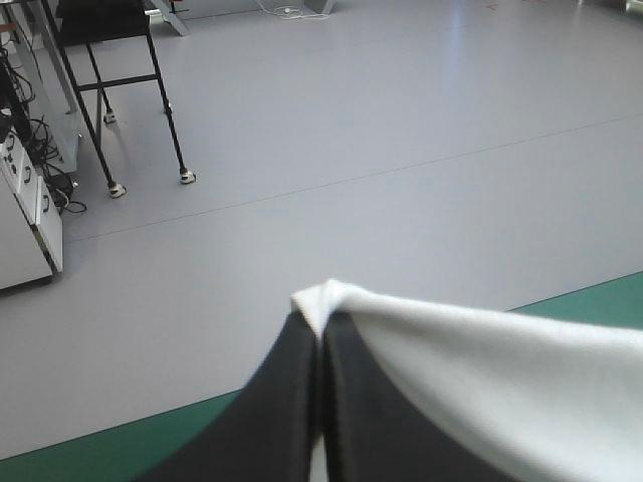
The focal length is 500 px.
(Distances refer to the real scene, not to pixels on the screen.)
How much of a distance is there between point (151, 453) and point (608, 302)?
675 millimetres

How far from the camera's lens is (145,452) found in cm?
60.2

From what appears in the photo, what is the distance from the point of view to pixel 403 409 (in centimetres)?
7.8

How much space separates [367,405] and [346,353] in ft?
0.06

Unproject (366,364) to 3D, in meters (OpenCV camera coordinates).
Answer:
(0.009, 0.027, 0.092)

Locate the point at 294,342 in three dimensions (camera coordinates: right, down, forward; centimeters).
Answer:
(-0.4, 2.5, 9.9)

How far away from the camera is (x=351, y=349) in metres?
0.10

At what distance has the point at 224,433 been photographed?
6.9 cm

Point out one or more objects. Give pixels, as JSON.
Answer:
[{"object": "T-shirt", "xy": [482, 371]}]

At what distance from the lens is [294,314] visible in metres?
0.11

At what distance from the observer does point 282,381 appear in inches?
3.33

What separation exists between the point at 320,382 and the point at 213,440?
40mm

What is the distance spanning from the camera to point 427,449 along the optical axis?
66mm

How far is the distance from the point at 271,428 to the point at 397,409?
0.02 metres

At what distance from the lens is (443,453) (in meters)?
0.07
